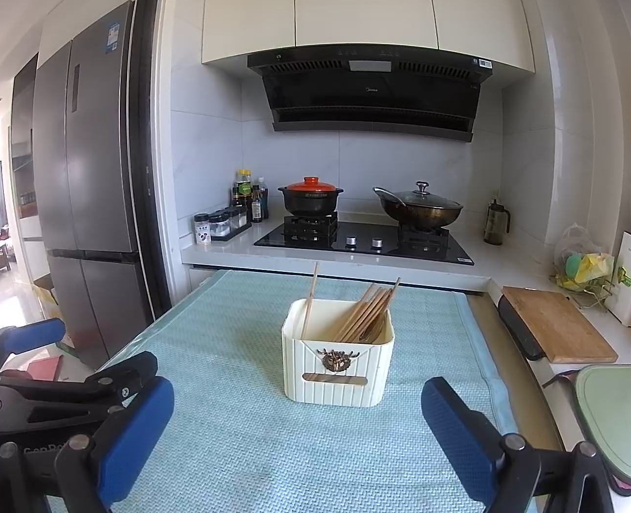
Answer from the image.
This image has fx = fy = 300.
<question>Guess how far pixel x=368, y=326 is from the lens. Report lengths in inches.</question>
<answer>I'd say 19.1 in.</answer>
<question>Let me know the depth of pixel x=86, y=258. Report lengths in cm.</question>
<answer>About 106.5 cm.</answer>
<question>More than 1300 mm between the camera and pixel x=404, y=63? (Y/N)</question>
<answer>N</answer>
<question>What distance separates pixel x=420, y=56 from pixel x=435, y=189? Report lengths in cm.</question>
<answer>~63.8 cm</answer>
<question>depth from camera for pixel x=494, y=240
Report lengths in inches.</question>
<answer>It's 46.0 in away.</answer>
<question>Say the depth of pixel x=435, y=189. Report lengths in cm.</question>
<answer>The camera is 129.7 cm from pixel x=435, y=189.</answer>
